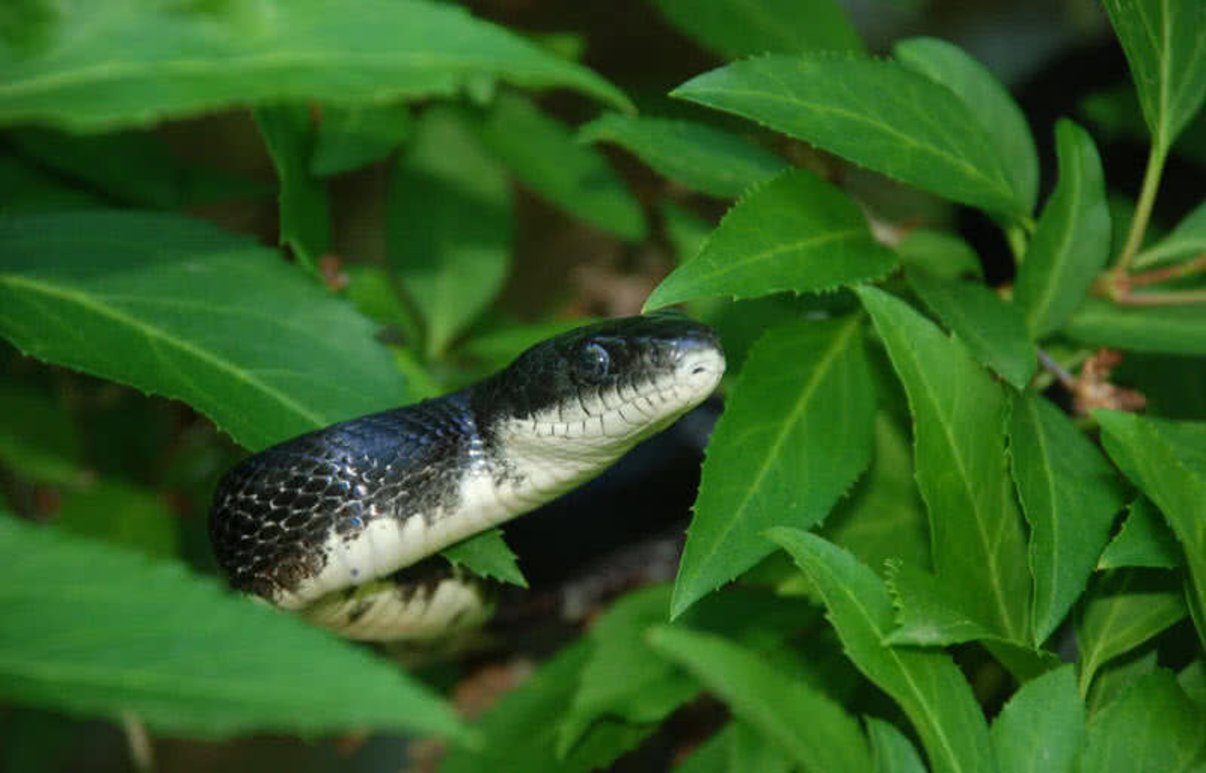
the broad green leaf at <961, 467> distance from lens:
24.4 centimeters
